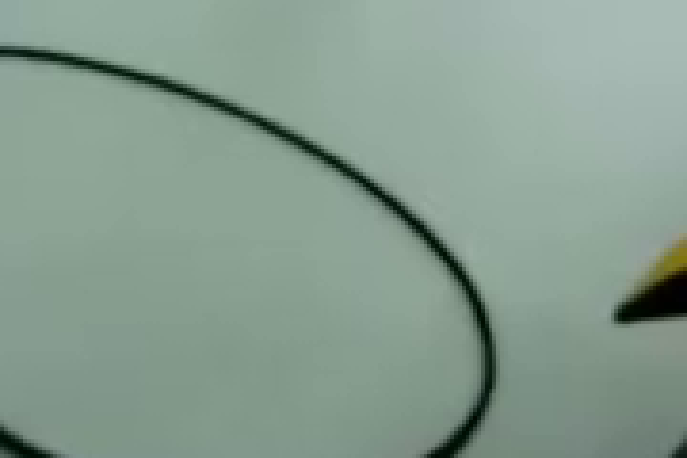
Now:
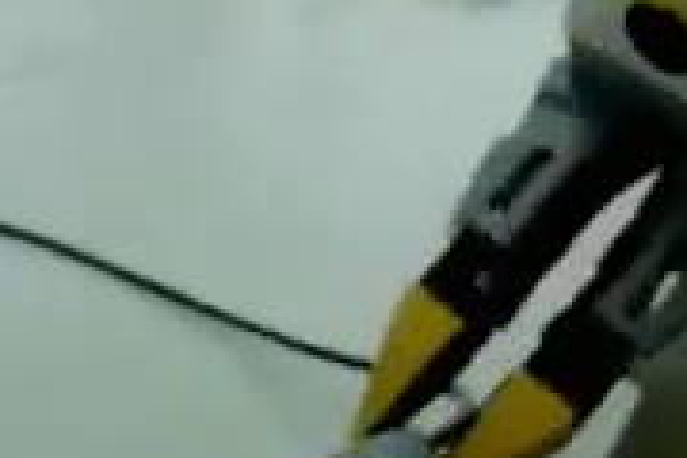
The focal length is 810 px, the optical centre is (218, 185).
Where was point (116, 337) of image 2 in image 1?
[255, 214]
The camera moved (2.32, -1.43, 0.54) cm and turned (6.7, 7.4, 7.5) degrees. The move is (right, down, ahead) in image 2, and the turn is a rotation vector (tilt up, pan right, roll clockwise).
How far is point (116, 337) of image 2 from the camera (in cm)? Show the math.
Same point in image 1: (255, 214)
Lens distortion: small
With the camera's turn undone = (255, 214) rotated by (-6.7, -7.4, -7.5) degrees = (160, 311)
Disparity in x = 160 - 116 = 44 px
Pixels from centre = 160 - 218 = -58 px
Depth = (focal length * move right - pixels from centre * move ahead) / disparity = (810 * 2.32 - (-58) * 0.54) / 44 = (1879.2 - (-31.32)) / 44 = 1910.52 / 44 = 43.4 cm
